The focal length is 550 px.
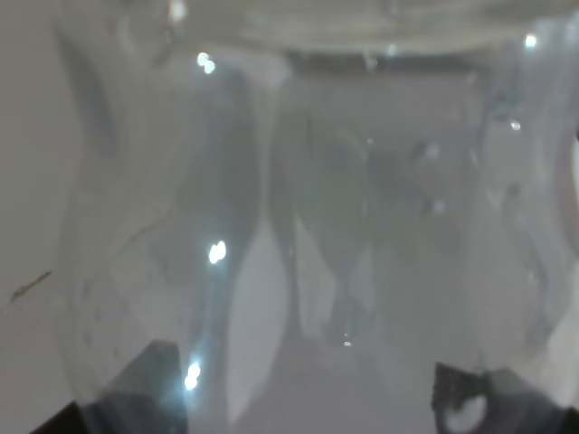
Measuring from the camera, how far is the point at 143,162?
25.5 centimetres

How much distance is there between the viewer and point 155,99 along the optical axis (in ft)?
0.853

